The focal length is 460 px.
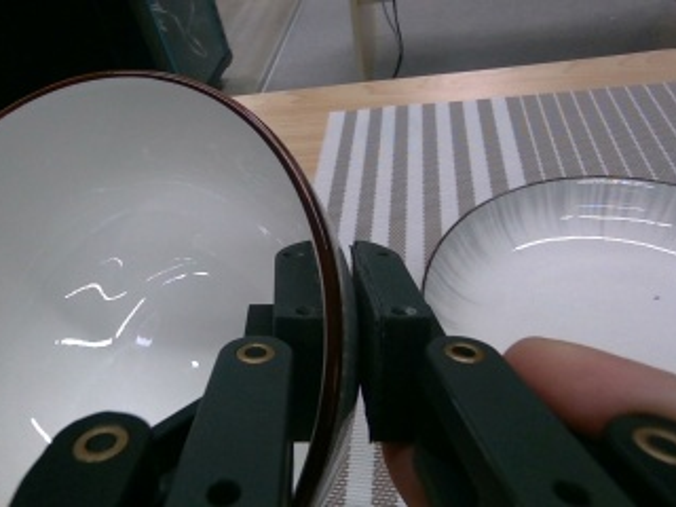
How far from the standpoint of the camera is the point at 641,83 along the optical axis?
15.11 inches

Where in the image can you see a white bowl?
(81,286)

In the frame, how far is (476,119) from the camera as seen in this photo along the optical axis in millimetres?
385

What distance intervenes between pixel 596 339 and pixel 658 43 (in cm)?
183.2

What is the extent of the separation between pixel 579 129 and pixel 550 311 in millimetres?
177

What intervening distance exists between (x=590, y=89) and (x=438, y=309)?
26.8 centimetres

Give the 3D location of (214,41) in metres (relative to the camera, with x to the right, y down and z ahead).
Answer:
(-0.521, -0.893, 1.885)

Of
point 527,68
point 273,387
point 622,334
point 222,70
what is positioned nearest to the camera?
point 273,387

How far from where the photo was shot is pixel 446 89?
423 mm

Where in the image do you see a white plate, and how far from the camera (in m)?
[590,263], 0.263 m

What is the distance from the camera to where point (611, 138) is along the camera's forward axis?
344 millimetres

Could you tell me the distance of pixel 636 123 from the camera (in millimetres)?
351

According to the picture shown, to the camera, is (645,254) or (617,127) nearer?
(645,254)

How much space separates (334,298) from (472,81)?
1.318 feet

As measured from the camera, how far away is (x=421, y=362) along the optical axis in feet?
0.24

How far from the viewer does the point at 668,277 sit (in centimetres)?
25.1

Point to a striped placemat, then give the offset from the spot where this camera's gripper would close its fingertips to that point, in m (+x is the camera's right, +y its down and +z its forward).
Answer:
(440, 136), offset (0.083, -0.100, 0.264)

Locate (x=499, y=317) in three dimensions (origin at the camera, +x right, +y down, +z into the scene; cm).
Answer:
(8.4, 3.4, 24.8)

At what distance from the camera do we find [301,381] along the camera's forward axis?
76 mm

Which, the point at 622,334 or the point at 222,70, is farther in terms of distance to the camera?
the point at 222,70
